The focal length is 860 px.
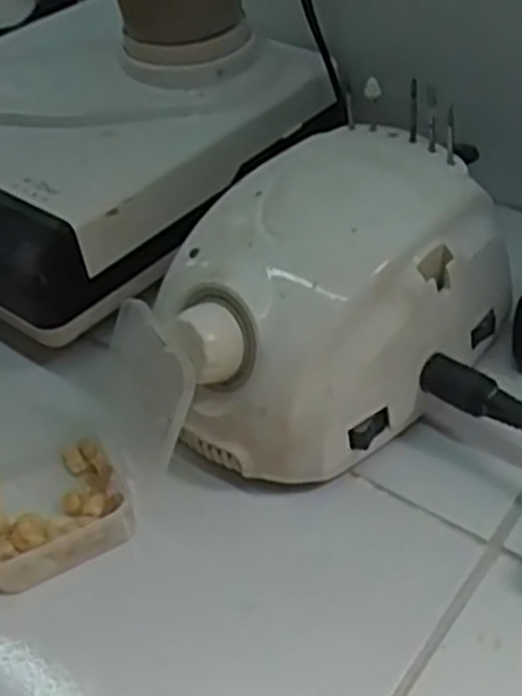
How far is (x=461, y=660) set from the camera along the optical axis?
27.3cm

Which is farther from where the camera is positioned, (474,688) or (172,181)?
(172,181)

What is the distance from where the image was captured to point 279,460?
0.314 metres

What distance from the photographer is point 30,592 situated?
12.18 inches

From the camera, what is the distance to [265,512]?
32.4 centimetres

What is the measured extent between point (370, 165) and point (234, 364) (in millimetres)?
101

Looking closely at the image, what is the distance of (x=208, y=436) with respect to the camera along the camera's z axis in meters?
0.319

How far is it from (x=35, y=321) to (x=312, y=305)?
4.85 inches

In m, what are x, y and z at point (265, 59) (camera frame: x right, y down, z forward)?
(0.002, -0.145, 0.426)

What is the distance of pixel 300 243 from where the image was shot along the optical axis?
0.314 meters

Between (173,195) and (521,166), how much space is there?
272mm

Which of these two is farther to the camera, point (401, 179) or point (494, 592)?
point (401, 179)

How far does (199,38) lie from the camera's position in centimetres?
39.8

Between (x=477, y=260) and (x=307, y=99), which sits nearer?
(x=477, y=260)

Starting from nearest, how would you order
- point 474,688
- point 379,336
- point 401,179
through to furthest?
point 474,688 → point 379,336 → point 401,179

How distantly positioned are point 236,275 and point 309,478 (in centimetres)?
7.9

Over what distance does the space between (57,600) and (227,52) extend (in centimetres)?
25.9

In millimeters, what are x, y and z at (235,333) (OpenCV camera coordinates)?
(-9, -5, 305)

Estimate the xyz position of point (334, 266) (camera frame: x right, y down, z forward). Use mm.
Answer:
(26, -29, 305)

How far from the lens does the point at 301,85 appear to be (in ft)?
1.414

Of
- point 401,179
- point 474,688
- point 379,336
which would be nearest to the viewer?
point 474,688

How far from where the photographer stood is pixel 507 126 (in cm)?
53.4
